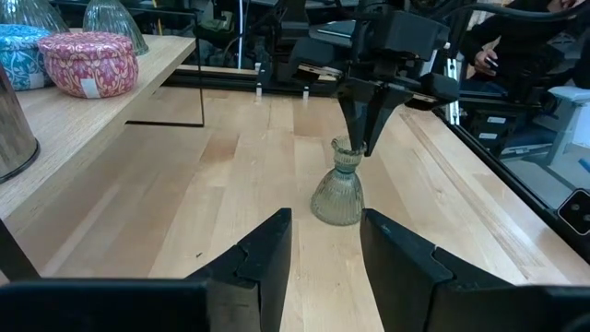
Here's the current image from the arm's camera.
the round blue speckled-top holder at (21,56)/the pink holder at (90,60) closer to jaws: The pink holder
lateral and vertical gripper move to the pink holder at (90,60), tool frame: Left by 16.4 cm, up by 5.6 cm
